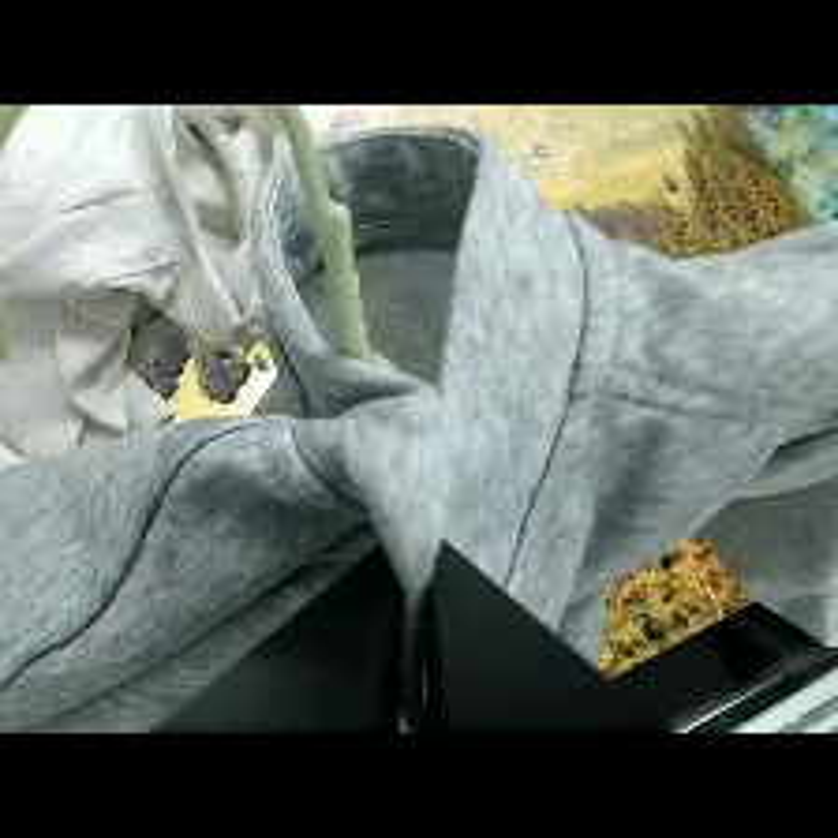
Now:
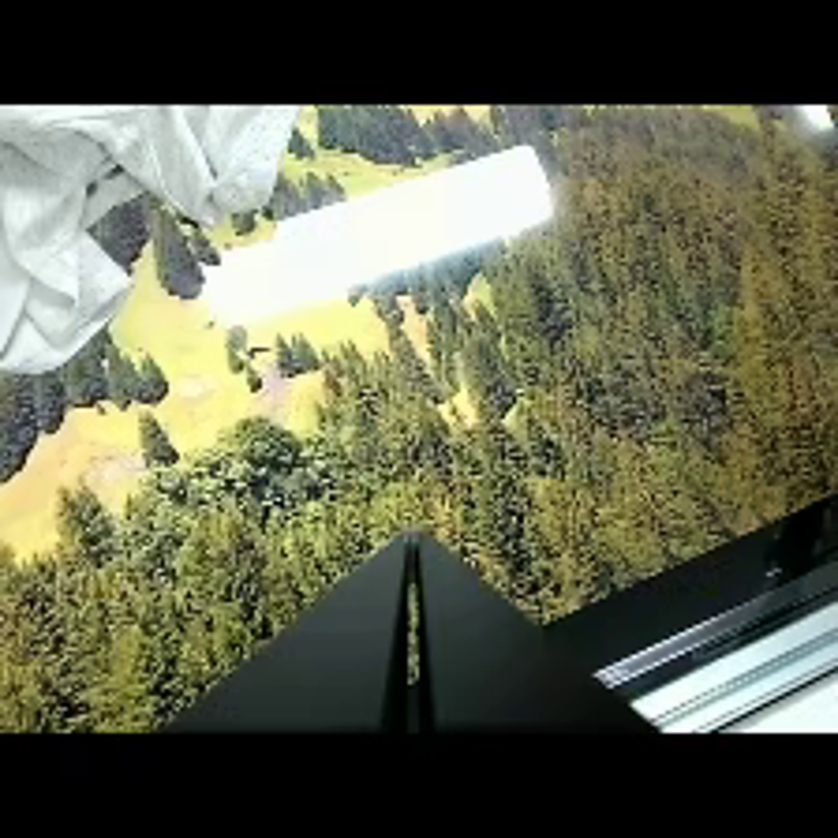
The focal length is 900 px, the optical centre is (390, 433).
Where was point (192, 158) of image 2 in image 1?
[221, 300]
